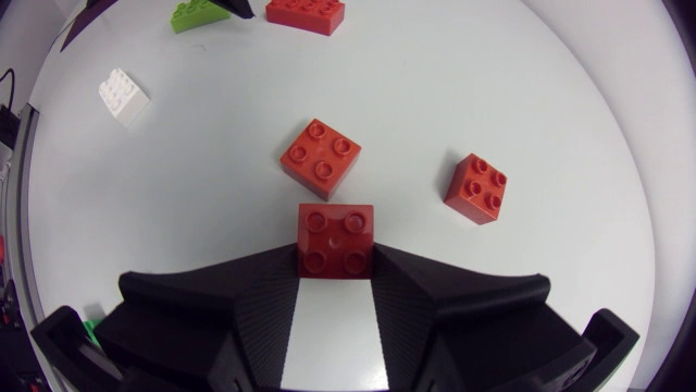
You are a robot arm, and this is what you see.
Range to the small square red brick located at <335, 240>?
10.2 cm, roughly.
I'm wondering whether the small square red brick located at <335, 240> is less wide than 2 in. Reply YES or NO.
YES.
